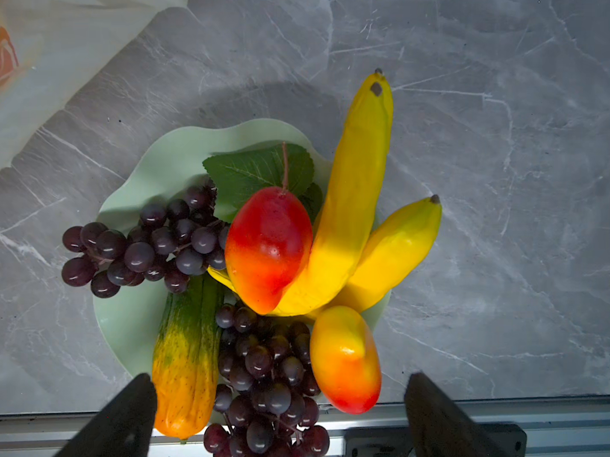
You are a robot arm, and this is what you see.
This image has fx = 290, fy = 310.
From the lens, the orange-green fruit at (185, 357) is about 199 mm away.
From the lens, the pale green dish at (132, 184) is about 194 mm away.
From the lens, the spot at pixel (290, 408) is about 197 mm away.
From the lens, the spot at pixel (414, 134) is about 279 mm away.
